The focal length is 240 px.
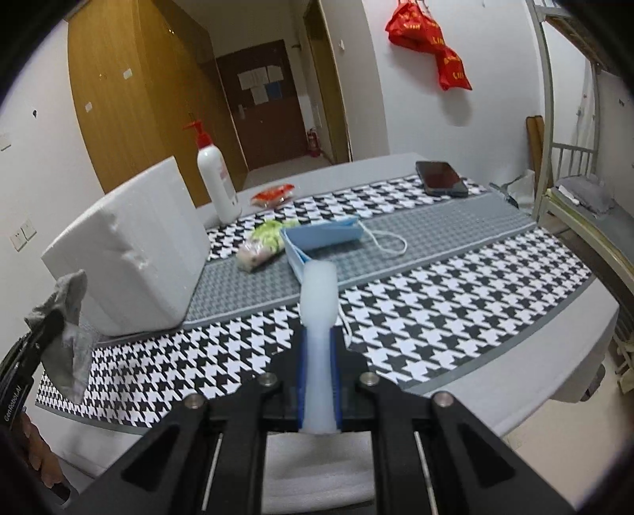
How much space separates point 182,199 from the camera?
0.288 meters

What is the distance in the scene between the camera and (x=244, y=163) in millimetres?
3441

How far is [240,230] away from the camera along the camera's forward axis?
1.282 feet

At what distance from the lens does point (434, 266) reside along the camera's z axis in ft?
0.790

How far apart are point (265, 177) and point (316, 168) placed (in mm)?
715

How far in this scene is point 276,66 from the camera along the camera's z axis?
8.659 ft

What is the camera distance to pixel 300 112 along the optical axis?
319.1cm

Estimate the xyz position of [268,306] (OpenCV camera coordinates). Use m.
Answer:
(-0.050, 0.038, 0.246)

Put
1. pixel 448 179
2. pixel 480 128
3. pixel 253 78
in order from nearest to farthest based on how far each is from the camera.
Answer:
pixel 448 179 < pixel 480 128 < pixel 253 78

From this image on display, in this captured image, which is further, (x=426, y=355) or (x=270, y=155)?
(x=270, y=155)

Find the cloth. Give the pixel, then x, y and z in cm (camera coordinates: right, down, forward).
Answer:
(456, 317), at (12.3, 4.2, 18.7)

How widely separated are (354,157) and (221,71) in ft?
8.872

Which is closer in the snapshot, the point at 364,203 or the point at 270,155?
the point at 364,203

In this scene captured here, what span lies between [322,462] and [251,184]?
3.318 meters

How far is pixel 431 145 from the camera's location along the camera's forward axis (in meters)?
1.240

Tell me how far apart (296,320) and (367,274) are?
0.089 metres

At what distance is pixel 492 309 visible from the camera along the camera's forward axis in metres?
0.181

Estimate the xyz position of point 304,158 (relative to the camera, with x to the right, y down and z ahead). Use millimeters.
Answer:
(-206, -1756, 3549)
